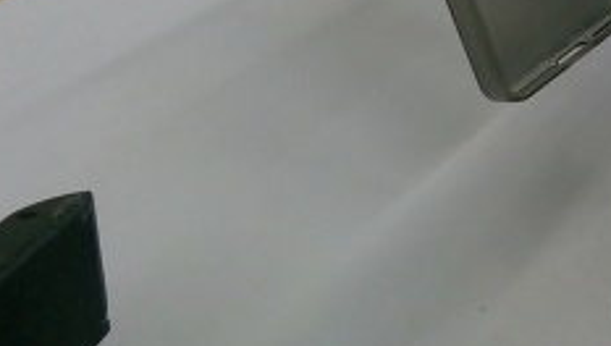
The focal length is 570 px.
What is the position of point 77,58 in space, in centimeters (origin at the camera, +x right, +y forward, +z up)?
(-13.0, 32.9, 6.5)

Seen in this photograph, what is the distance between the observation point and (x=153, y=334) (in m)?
0.203

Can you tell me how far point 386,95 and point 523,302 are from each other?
0.430 ft

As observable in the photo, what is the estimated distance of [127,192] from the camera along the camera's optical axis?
25.3 centimetres

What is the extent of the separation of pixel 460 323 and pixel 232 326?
3.20 inches

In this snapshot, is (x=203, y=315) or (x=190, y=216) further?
(x=190, y=216)

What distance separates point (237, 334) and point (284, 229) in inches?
1.96

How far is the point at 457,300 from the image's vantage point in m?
0.208

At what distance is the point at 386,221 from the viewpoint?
23.6 centimetres

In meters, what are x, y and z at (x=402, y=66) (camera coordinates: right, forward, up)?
(0.054, 0.313, 0.058)

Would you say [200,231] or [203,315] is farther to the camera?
[200,231]

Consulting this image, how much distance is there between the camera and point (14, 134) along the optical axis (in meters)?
0.284

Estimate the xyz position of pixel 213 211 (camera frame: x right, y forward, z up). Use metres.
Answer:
(-0.039, 0.244, -0.016)

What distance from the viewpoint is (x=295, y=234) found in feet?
0.763

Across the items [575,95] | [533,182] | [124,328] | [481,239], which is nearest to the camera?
[124,328]

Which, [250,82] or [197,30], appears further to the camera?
[197,30]

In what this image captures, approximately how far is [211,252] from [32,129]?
12.6cm

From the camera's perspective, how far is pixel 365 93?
0.976 feet

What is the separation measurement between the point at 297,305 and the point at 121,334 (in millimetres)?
63

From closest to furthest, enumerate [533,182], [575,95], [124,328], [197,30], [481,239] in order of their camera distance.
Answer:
1. [124,328]
2. [481,239]
3. [533,182]
4. [575,95]
5. [197,30]

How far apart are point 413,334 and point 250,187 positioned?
96 mm

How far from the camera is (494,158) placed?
25.9cm

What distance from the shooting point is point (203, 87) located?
0.306 metres
